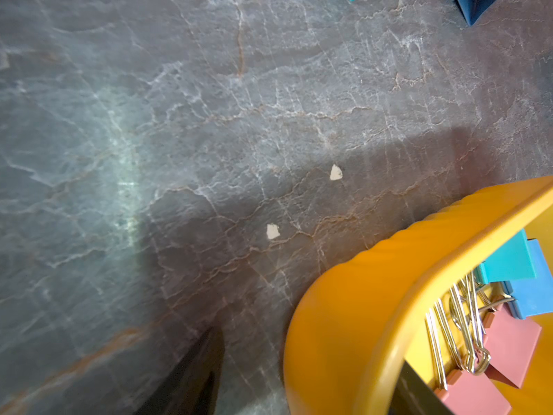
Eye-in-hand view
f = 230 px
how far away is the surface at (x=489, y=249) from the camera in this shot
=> 73 mm or so.
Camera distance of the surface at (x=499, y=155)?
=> Roughly 202 mm.
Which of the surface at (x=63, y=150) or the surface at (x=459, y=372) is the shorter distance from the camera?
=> The surface at (x=63, y=150), it seems.
